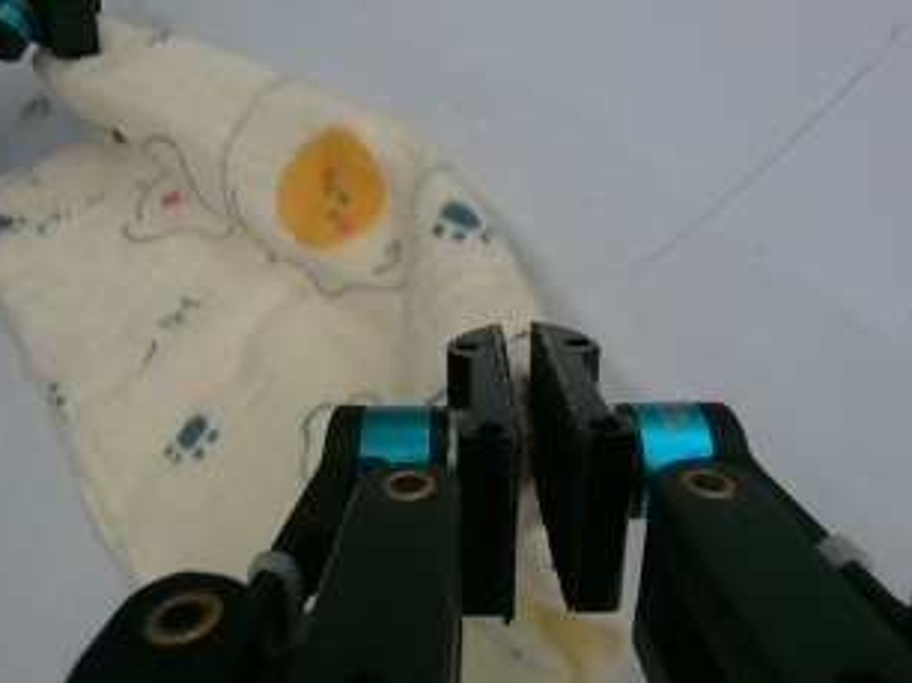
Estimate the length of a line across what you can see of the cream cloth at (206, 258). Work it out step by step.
Physical size ≈ 13.8 cm
Edges: (49, 395), (375, 114)
Size in pixels = √((375 - 49)² + (395 - 114)²) = 430 px
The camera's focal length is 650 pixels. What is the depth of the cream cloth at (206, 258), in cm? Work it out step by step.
Depth = focal length × physical size / size in pixels = 650 × 13.8 / 430 = 20.9 cm
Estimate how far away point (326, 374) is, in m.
0.18
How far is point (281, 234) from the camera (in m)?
0.20
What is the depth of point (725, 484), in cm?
7.0
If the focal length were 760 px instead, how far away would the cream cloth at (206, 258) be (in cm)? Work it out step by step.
Depth = focal length × physical size / size in pixels = 760 × 13.8 / 430 = 24.4 cm
